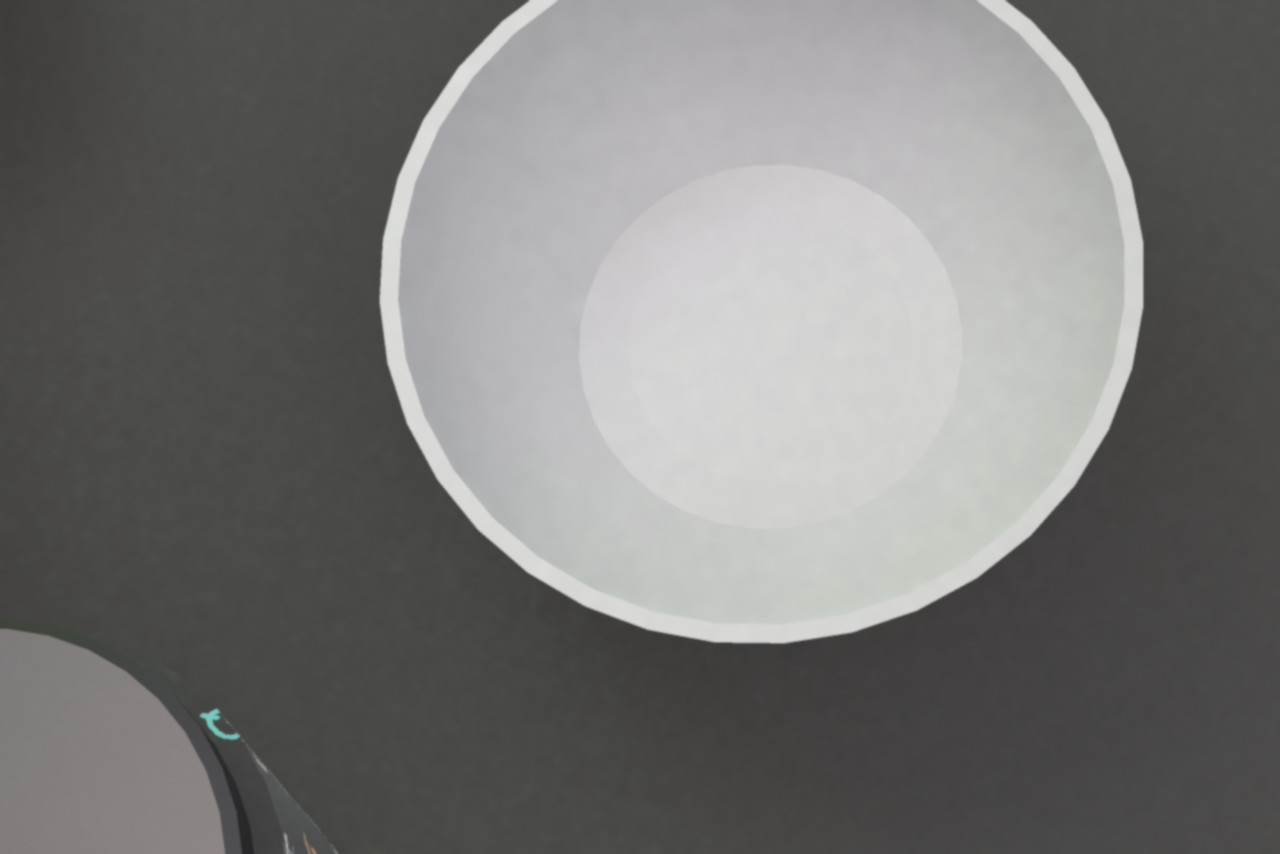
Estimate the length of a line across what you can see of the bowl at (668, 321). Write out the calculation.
Actual size ~ 12.3 cm
Endpoints: (383, 321), (1139, 321)
Size in the image = 1139 - 383 = 756 px
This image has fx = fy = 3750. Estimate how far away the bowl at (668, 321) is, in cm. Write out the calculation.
Depth = focal length * actual size / size in the image = 3750 * 12.3 / 756 = 61.0 cm
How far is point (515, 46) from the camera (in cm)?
63.2
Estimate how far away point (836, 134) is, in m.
0.66
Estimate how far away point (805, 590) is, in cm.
62.2
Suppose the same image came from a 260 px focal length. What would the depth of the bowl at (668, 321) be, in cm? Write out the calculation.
Depth = focal length * actual size / size in the image = 260 * 12.3 / 756 = 4.2 cm
